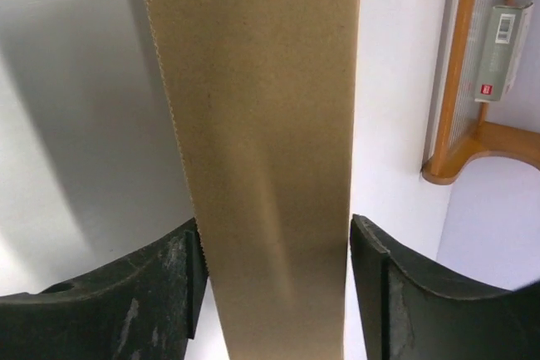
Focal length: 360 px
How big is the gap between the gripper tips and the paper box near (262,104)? ~0.063 m
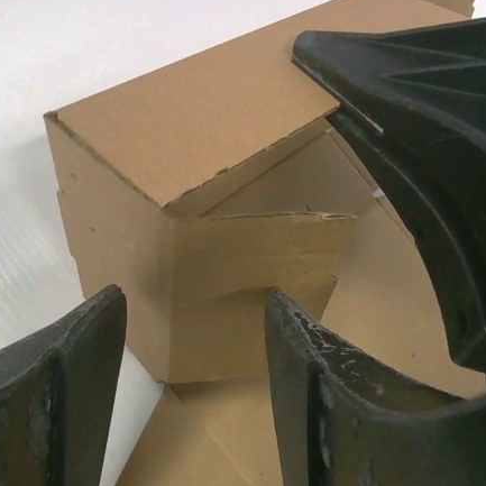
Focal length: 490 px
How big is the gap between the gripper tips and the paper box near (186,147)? ~0.046 m
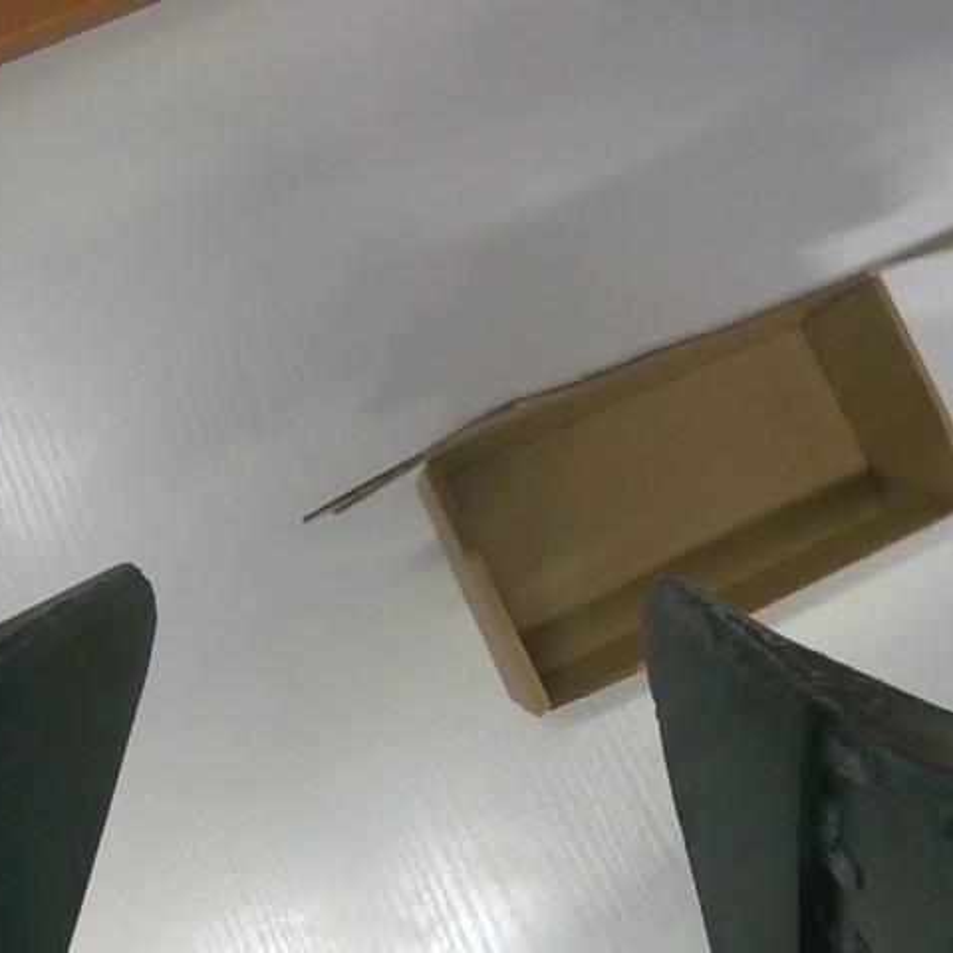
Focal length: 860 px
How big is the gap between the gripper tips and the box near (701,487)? ~0.229 m
